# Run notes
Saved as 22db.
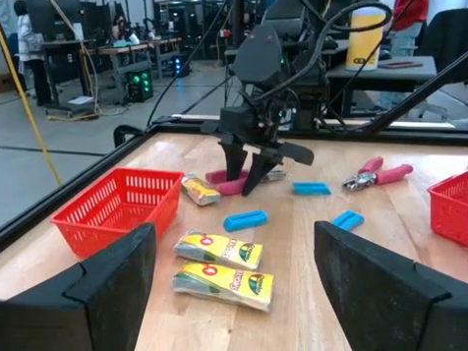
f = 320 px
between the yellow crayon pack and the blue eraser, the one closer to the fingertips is the yellow crayon pack.
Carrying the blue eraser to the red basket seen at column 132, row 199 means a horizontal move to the left in the frame.
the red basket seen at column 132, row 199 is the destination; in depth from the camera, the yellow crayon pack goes farther
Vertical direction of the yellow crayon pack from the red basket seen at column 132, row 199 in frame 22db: down
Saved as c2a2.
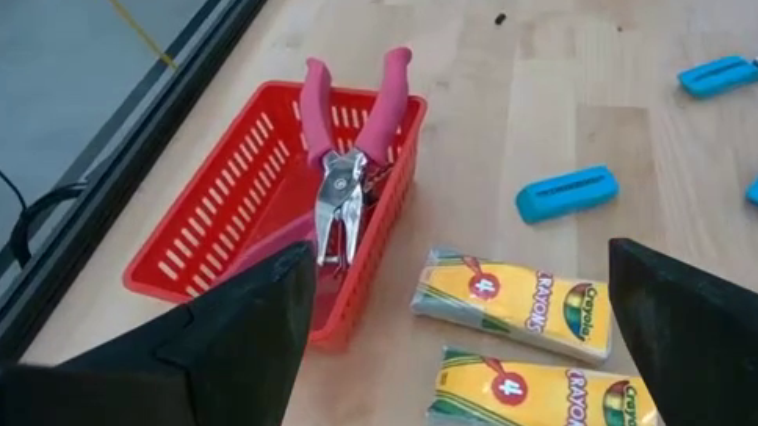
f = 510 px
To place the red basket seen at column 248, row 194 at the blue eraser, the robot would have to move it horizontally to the right in the image.
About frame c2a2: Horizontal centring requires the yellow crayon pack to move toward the left.
